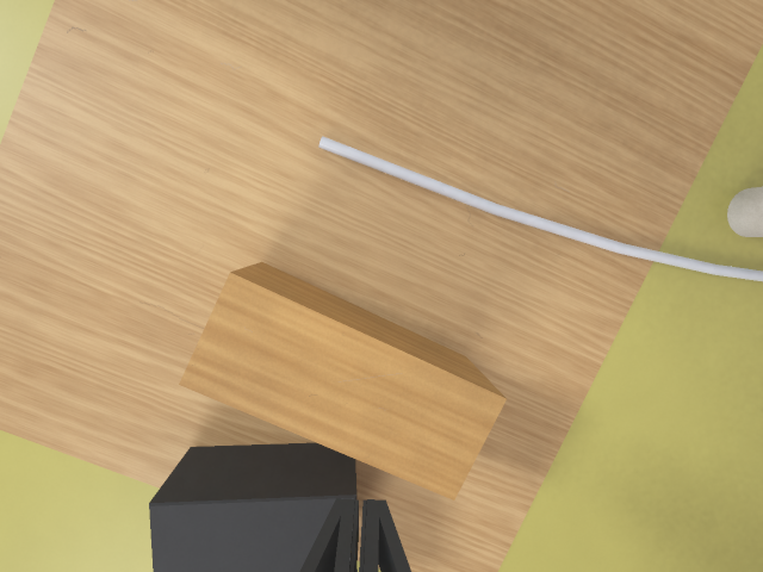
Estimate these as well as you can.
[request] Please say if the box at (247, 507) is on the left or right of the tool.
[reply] Left
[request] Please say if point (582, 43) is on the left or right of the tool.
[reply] Right
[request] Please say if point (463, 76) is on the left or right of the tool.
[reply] Right
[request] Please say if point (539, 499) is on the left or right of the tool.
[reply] Right
